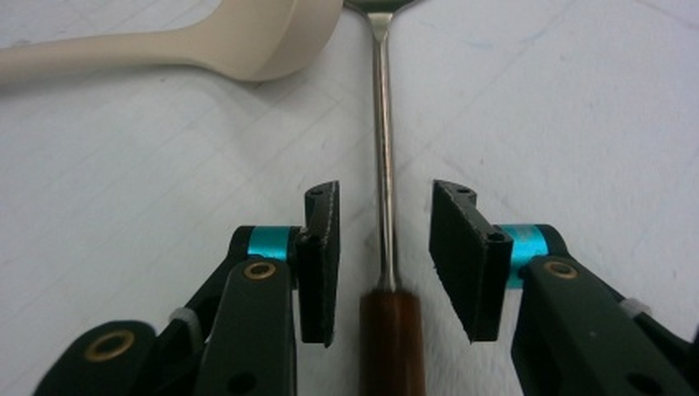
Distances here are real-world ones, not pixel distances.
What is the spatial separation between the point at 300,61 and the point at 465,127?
0.218 ft

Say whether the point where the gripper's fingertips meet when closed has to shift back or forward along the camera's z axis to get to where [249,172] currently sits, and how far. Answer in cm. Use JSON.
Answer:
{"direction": "forward", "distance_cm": 2.4}

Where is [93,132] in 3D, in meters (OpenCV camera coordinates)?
(-0.108, -0.027, 0.150)

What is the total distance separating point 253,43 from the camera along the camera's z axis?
0.458ft

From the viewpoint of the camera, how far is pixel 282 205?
13.0cm

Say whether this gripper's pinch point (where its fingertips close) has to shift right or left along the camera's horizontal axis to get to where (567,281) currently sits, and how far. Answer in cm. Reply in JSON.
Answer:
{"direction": "right", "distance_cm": 3.0}

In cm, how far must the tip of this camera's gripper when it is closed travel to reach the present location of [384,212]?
1.2

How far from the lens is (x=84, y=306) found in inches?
4.72

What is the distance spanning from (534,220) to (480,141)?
0.04m

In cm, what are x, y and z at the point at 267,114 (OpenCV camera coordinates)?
(-3.4, -3.4, 14.8)

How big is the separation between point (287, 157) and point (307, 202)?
52 mm

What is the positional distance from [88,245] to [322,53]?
0.12 m

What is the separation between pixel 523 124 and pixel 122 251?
0.15m

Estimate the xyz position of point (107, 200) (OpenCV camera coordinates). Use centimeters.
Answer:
(-9.2, 0.1, 13.6)

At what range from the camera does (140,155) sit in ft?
0.47

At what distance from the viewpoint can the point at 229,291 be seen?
2.46 inches

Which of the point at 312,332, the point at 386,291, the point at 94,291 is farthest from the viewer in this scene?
the point at 94,291

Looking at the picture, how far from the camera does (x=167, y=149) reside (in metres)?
0.14

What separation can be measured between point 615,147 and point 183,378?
152 mm

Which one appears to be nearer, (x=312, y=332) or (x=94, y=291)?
(x=312, y=332)

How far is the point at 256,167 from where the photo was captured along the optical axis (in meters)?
0.14

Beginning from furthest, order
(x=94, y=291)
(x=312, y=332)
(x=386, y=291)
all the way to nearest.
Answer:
(x=94, y=291) → (x=386, y=291) → (x=312, y=332)

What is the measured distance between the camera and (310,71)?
0.16 meters

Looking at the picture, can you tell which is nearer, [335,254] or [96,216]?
[335,254]

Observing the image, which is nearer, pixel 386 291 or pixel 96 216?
pixel 386 291

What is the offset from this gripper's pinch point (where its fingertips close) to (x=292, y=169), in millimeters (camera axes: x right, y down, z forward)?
(-31, -17, 24)

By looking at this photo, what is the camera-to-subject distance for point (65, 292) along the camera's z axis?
4.80 inches
